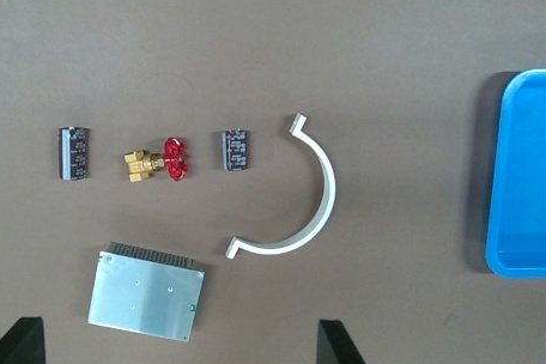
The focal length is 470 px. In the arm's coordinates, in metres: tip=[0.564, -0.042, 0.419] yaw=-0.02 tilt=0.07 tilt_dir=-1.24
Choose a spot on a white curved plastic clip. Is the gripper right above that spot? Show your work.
White curved plastic clip: at (308, 232)
Going straight down, the gripper lands at: (193, 167)
Offset right in the image ≈ 0.141 m
Offset up in the image ≈ -0.083 m
Image right, in the arm's axes = (cos(yaw), sin(yaw)) = (cos(-0.02), sin(-0.02)) = (1.000, -0.020)
Image up, in the arm's axes = (-sin(yaw), cos(yaw)) = (0.020, 1.000)
Move = offset right × image right + offset up × image up = 0.141 × (1.000, -0.020) + (-0.083) × (0.020, 1.000) = (0.139, -0.086) m
Target = tip + move = (0.564, -0.042) + (0.139, -0.086) = (0.703, -0.128) m
Distance to move = √(0.139² + (-0.086)²) = 0.163 m
Lined up (within 0.02 m)? 0.163 ≥ 0.02, so no
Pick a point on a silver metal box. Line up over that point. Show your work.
Silver metal box: at (146, 292)
Going straight down, the gripper lands at: (193, 167)
Offset right in the image ≈ -0.062 m
Offset up in the image ≈ -0.149 m
Image right, in the arm's axes = (cos(yaw), sin(yaw)) = (cos(-0.02), sin(-0.02)) = (1.000, -0.020)
Image up, in the arm's axes = (-sin(yaw), cos(yaw)) = (0.020, 1.000)
Move = offset right × image right + offset up × image up = -0.062 × (1.000, -0.020) + (-0.149) × (0.020, 1.000) = (-0.065, -0.148) m
Target = tip + move = (0.564, -0.042) + (-0.065, -0.148) = (0.499, -0.190) m
Distance to move = √((-0.065)² + (-0.148)²) = 0.162 m
Lined up before the move (within 0.02 m)? 0.162 ≥ 0.02, so no
